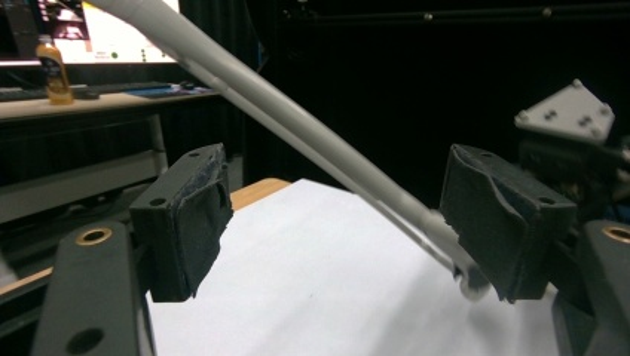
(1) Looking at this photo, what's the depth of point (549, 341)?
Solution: roughly 32 cm
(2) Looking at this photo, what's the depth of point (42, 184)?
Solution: roughly 142 cm
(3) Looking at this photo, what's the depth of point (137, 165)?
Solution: roughly 175 cm
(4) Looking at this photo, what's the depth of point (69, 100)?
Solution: roughly 109 cm
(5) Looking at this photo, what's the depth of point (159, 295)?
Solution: roughly 8 cm
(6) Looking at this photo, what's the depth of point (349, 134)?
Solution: roughly 138 cm
